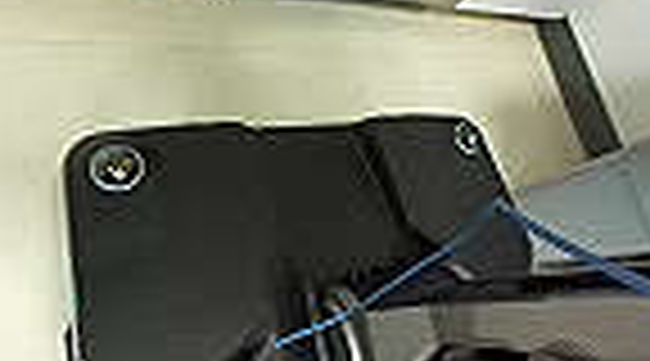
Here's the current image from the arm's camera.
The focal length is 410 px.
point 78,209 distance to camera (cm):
43.2
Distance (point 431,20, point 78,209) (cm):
107.7
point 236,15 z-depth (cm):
92.1
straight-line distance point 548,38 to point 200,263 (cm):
141.0
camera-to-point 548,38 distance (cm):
138.2
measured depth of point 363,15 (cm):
108.5
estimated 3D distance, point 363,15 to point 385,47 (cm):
10.3
